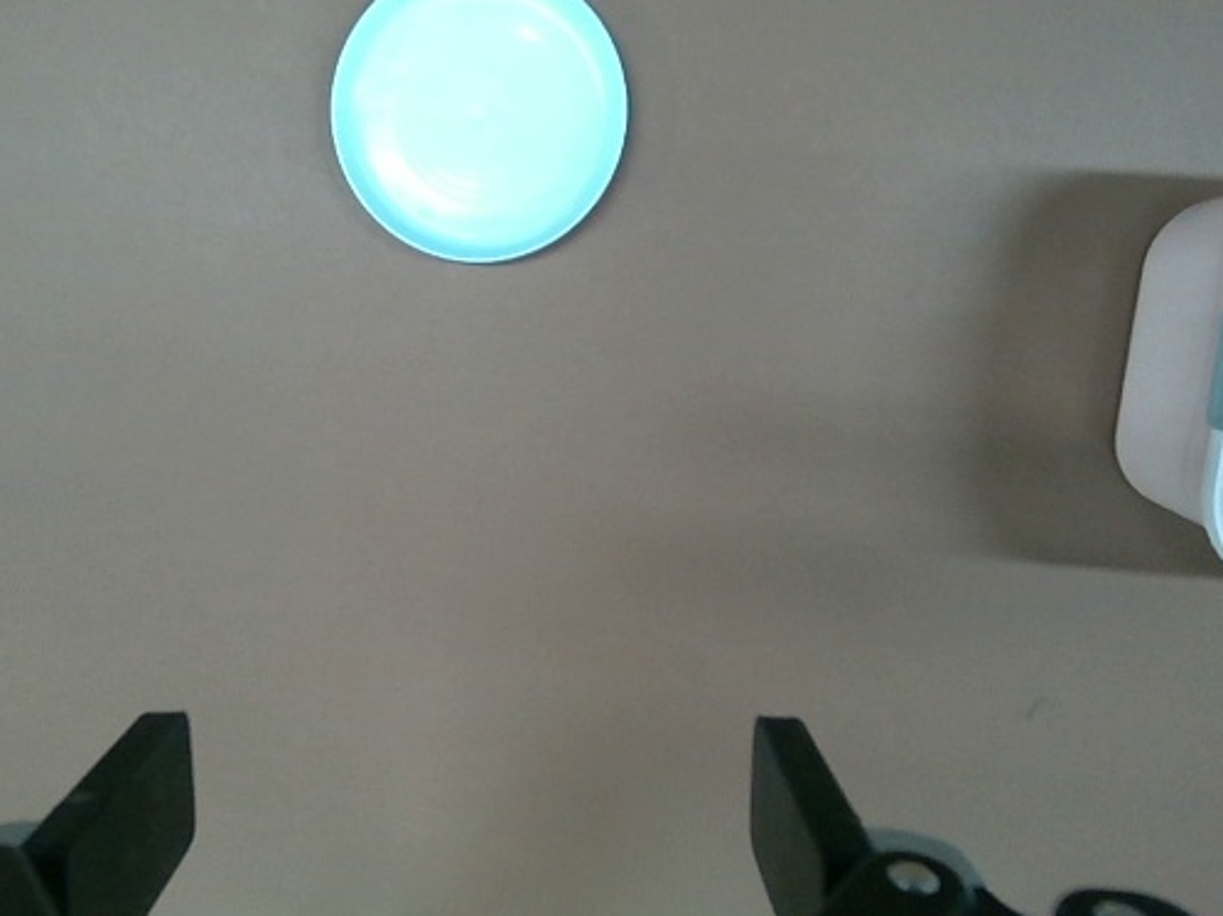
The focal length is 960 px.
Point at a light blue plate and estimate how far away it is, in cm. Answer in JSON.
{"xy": [482, 82], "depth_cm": 59.8}
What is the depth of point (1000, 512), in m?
0.633
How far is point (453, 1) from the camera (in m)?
0.590
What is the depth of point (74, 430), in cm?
64.6
